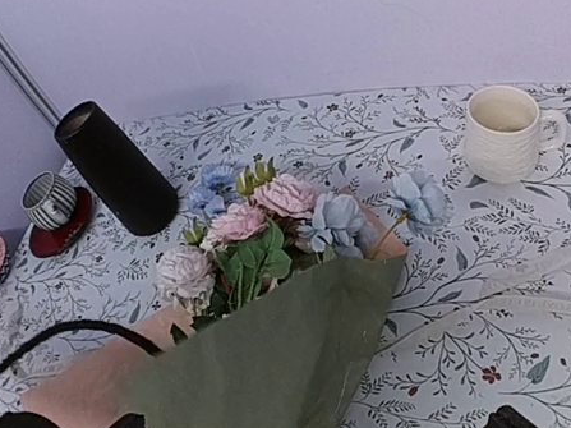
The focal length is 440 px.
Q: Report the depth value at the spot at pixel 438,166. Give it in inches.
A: About 21.5 inches
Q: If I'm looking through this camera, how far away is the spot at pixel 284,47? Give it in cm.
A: About 65.8 centimeters
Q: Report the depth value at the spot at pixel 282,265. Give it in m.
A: About 0.443 meters
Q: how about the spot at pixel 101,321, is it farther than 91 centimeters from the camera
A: No
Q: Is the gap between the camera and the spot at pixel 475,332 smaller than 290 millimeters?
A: No
